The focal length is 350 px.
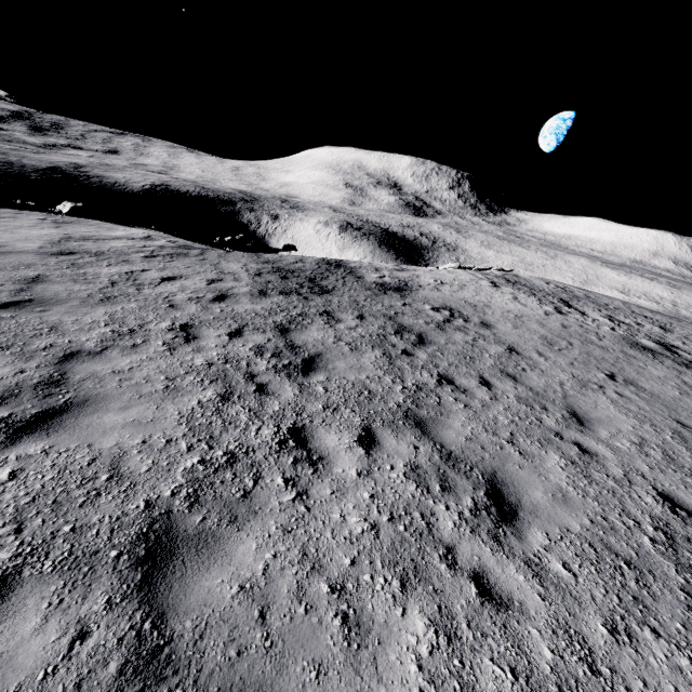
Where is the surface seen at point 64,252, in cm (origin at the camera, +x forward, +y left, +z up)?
(1052, 857, 284)

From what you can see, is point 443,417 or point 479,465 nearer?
point 479,465

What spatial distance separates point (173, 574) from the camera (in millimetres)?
2902

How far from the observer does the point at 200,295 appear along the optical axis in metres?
9.50

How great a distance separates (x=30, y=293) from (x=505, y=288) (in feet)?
73.7

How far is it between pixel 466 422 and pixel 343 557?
12.2ft

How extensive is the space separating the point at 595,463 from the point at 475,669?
4.55 m

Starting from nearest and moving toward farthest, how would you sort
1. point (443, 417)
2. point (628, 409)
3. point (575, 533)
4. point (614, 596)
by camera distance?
1. point (614, 596)
2. point (575, 533)
3. point (443, 417)
4. point (628, 409)

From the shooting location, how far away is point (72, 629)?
95.0 inches

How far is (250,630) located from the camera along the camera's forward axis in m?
2.66

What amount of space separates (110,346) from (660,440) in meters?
10.8

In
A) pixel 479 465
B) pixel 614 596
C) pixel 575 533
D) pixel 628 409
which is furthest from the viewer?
pixel 628 409

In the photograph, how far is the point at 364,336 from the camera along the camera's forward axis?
9.17m

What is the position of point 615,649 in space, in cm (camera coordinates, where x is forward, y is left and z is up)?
(306, -239, -268)

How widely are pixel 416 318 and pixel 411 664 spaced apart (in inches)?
388

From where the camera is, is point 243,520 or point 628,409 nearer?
point 243,520

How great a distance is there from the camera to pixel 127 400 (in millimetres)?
4910

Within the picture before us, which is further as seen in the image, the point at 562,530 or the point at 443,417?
the point at 443,417

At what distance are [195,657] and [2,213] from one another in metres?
18.2

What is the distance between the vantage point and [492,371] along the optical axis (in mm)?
8789

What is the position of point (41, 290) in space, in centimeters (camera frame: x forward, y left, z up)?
(764, 672, 123)

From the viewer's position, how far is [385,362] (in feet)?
26.0

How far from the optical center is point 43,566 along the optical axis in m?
2.73
